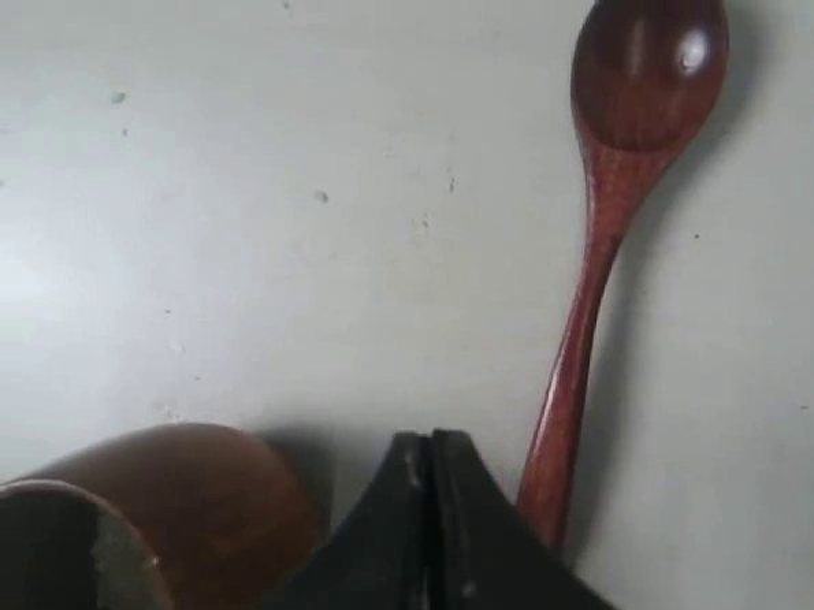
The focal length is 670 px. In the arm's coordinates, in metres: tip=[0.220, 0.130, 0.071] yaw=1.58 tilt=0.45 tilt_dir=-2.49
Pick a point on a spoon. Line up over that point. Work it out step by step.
Spoon: pixel (649, 64)
Going straight down, the gripper lands at: (504, 408)
Gap right in the picture ~ 0.038 m
Gap up in the picture ~ 0.096 m
Picture right, in the arm's axes = (cos(yaw), sin(yaw)) = (cos(1.58), sin(1.58)) = (-0.009, 1.000)
Picture up, in the arm's axes = (-sin(yaw), cos(yaw)) = (-1.000, -0.009)
Move = gap right * picture right + gap up * picture up = 0.038 * (-0.009, 1.000) + 0.096 * (-1.000, -0.009) = (-0.096, 0.037) m
Target = tip + move = (0.220, 0.130) + (-0.096, 0.037) = (0.124, 0.167) m
Length of the move = sqrt((-0.096)**2 + 0.037**2) = 0.103 m
Lined up before the move (within 0.02 m)? 0.103 >= 0.02, so no
